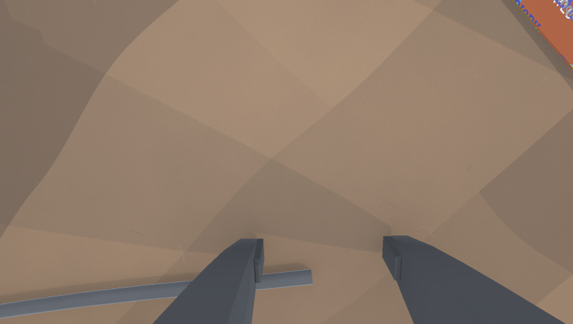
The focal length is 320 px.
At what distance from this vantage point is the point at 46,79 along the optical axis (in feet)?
0.330

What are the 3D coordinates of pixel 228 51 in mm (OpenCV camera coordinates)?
(-18, -34, 99)

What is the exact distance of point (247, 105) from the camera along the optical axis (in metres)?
0.102

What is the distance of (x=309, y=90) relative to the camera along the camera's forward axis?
0.101m

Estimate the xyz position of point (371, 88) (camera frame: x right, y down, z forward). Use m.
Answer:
(0.027, -0.023, 0.101)

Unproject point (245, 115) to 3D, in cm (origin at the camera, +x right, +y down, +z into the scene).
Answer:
(-1.3, -1.5, 10.3)

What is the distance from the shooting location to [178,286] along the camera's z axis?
0.111 m

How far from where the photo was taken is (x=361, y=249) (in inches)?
4.43

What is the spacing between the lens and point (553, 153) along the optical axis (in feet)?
0.344

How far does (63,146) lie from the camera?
10.5cm

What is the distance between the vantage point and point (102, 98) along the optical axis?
102 mm

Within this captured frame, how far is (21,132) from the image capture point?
0.342 ft
